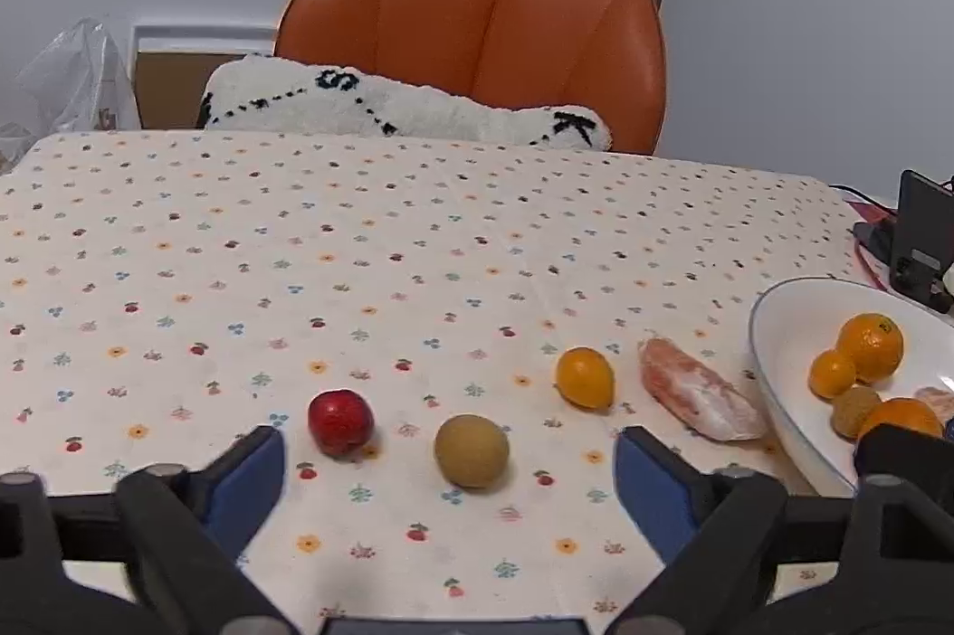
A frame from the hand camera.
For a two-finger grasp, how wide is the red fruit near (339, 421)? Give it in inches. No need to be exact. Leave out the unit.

1

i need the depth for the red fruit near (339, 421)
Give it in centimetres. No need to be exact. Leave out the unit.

23

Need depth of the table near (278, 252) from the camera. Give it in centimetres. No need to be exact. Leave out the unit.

35

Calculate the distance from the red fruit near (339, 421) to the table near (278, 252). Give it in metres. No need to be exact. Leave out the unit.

0.14

